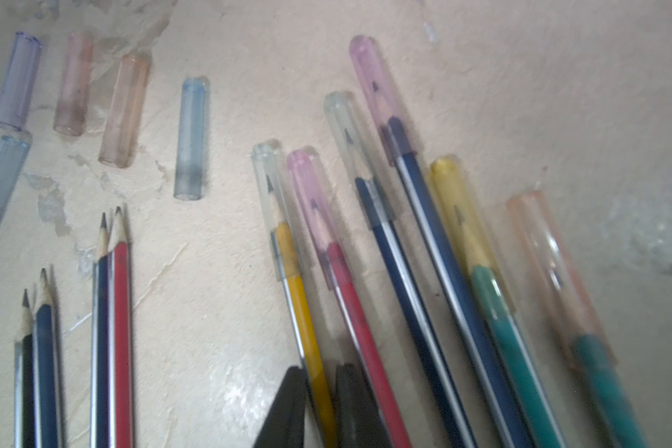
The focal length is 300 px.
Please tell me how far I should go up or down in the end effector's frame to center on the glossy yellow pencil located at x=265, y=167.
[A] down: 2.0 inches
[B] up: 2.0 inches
B
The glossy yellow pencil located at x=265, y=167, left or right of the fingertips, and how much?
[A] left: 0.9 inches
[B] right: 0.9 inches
A
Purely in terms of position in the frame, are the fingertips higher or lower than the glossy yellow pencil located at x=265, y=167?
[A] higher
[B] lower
B
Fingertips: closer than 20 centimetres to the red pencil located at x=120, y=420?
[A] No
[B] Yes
B
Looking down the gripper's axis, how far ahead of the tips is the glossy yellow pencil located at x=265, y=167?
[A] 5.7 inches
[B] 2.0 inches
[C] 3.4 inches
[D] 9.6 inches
B
